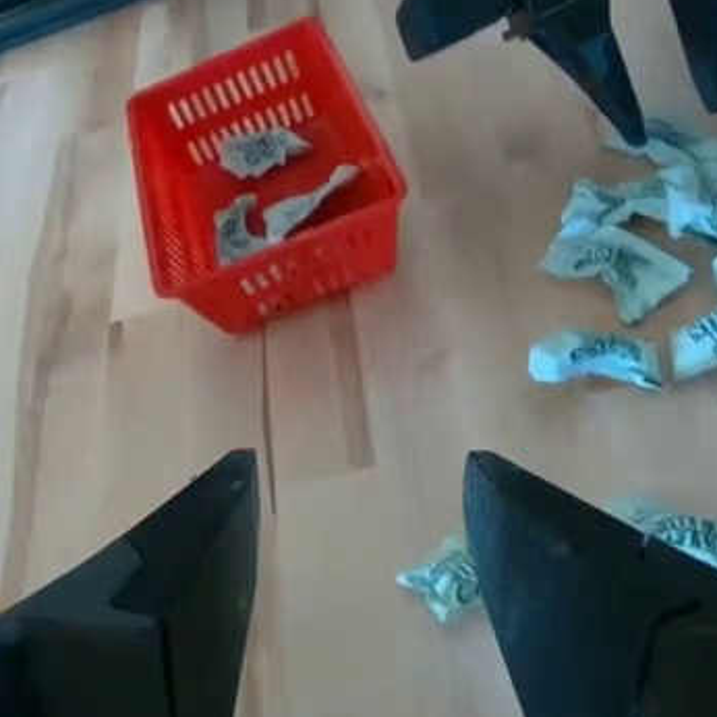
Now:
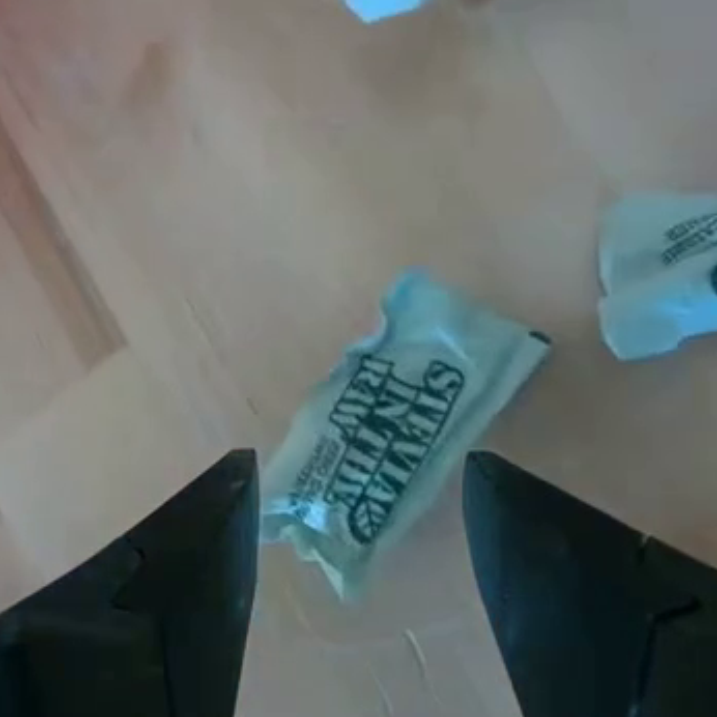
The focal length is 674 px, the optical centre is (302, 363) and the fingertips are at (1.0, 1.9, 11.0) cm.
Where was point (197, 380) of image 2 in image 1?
[402, 496]
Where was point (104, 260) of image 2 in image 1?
[380, 427]
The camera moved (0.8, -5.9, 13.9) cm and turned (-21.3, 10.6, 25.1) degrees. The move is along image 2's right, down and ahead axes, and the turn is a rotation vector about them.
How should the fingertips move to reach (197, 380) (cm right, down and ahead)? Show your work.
In image 1: (402, 496)
Lens distortion: small
With the camera's turn undone = (402, 496) rotated by (21.3, -10.6, -25.1) degrees = (271, 222)
Disparity in y = 222 - 380 = -158 px
Pixels from centre = 222 - 363 = -141 px
Depth = (focal length × move down - pixels from centre × move ahead) / disparity = (674 × (-5.9) - (-141) × 13.9) / (-158) = (-3976.6 - (-1959.9)) / (-158) = -2016.7 / (-158) = 12.8 cm
Right of the camera = (x - centre x) × depth / focal length = (197 - 302) × 12.8 / 674 = -2.0 cm
Down from the camera = (y - centre y) × depth / focal length = (380 - 363) × 12.8 / 674 = 0.3 cm
Offset = (right, down, depth) - fingertips = (-2.0, 0.3, 12.8) - (1.0, 1.9, 11.0) = (-3.0, -1.6, 1.8) cm
Would the fingertips close on that exact spot? no
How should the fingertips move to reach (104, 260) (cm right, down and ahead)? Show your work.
In image 1: (380, 427)
Lens distortion: small
With the camera's turn undone = (380, 427) rotated by (21.3, -10.6, -25.1) degrees = (222, 166)
Disparity in x = 222 - 104 = 118 px
Pixels from centre = 222 - 302 = -80 px
Depth = (focal length × move right - pixels from centre × move ahead) / disparity = (674 × 0.8 - (-80) × 13.9) / 118 = (539.2 - (-1112)) / 118 = 1651.2 / 118 = 14.0 cm
Right of the camera = (x - centre x) × depth / focal length = (104 - 302) × 14.0 / 674 = -4.1 cm
Down from the camera = (y - centre y) × depth / focal length = (260 - 363) × 14.0 / 674 = -2.1 cm
Offset = (right, down, depth) - fingertips = (-4.1, -2.1, 14.0) - (1.0, 1.9, 11.0) = (-5.1, -4.0, 3.0) cm
Would the fingertips close on that exact spot? no
